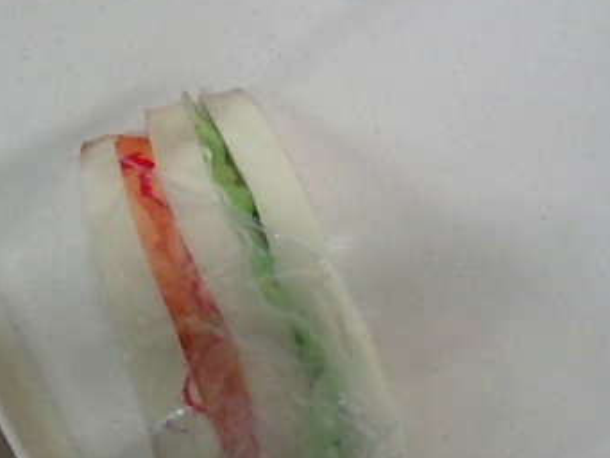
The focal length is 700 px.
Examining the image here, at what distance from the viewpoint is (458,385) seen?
0.196m

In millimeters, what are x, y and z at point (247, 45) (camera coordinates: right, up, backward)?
(-15, 47, -184)

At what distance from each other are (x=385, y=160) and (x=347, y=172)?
0.011 meters

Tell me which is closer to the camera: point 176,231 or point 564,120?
point 176,231

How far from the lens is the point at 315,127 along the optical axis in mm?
186

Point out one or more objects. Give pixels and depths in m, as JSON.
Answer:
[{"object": "sandwich", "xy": [242, 387], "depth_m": 0.144}]

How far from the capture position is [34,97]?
18.9 centimetres

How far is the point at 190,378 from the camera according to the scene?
148mm

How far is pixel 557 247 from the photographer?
189 millimetres

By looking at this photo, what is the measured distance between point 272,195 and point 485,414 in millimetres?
92

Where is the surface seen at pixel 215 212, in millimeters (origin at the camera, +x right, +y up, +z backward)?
(-20, 4, -159)

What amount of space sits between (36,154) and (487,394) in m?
0.142

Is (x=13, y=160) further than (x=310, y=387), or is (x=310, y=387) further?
(x=13, y=160)

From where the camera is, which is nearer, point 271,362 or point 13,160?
point 271,362

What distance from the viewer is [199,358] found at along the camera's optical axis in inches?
5.81

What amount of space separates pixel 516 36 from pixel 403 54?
0.097ft

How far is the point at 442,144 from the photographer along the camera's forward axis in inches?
7.31

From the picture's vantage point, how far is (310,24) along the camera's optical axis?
0.182 metres
